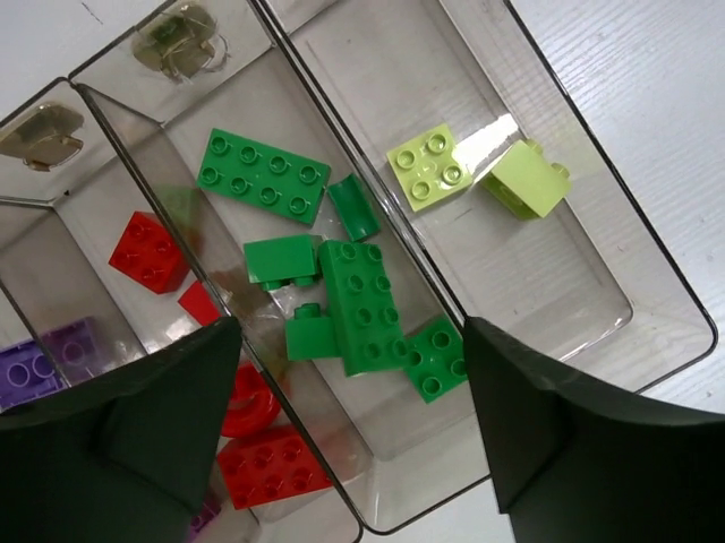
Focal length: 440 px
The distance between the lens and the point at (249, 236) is 24 cm.
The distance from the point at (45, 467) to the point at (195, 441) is 5 cm.
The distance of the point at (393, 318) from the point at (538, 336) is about 8 cm.
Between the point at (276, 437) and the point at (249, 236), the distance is 11 cm.
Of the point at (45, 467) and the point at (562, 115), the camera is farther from the point at (562, 115).
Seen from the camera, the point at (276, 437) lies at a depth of 23 cm.
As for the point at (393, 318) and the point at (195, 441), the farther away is the point at (393, 318).
